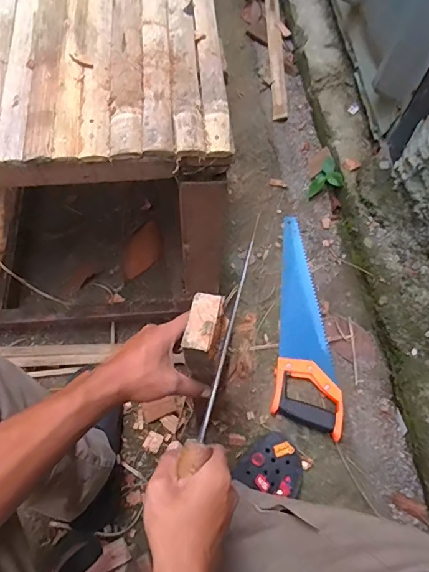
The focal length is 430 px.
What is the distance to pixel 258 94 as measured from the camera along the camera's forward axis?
1.049m

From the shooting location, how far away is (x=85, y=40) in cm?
47.8

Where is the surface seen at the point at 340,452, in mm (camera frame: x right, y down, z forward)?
(213, 280, 729)

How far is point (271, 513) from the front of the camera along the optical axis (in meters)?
0.509

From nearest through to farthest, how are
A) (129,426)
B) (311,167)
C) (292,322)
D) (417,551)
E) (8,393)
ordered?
1. (417,551)
2. (8,393)
3. (129,426)
4. (292,322)
5. (311,167)

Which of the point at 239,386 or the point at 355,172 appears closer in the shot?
the point at 239,386

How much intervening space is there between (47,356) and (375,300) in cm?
60.4

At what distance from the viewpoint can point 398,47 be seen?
78.5 centimetres

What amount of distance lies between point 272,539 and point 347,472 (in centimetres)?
27.6

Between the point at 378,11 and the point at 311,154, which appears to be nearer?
the point at 378,11

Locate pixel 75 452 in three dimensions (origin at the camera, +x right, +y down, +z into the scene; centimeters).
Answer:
(-17.6, 21.2, 54.0)

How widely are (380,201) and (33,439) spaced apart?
29.50 inches

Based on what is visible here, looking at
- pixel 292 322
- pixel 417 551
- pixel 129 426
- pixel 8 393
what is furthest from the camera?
pixel 292 322

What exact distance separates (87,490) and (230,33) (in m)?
1.081

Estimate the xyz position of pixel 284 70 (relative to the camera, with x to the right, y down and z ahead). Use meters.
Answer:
(0.171, -0.530, 1.093)

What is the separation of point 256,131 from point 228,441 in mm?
677

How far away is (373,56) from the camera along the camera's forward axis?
0.881m

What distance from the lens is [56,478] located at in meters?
0.516

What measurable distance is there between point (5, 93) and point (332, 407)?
661mm

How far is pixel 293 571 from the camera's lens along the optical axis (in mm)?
438

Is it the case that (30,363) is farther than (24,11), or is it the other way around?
(30,363)

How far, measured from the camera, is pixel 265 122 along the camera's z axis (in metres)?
1.019

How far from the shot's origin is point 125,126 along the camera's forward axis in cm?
43.2
